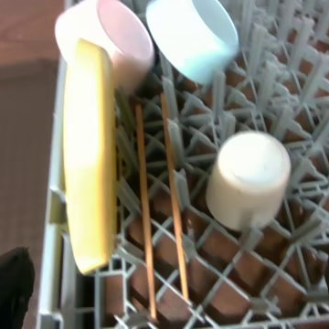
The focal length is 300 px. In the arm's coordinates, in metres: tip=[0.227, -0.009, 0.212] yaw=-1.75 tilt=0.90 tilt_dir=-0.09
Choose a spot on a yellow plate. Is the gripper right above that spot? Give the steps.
Yellow plate: at (87, 156)
Spot straight below the gripper: (198, 299)
Gap right in the image ≈ -0.054 m
Gap up in the image ≈ 0.066 m
Image right, in the arm's axes = (cos(yaw), sin(yaw)) = (cos(-1.75), sin(-1.75)) = (-0.178, -0.984)
Image up, in the arm's axes = (-sin(yaw), cos(yaw)) = (0.984, -0.178)
Move = gap right * image right + gap up * image up = -0.054 * (-0.178, -0.984) + 0.066 * (0.984, -0.178) = (0.075, 0.041) m
Target = tip + move = (0.227, -0.009) + (0.075, 0.041) = (0.302, 0.032) m
Length of the move = sqrt(0.075^2 + 0.041^2) = 0.085 m
Lined up (within 0.02 m)? 0.085 >= 0.02, so no
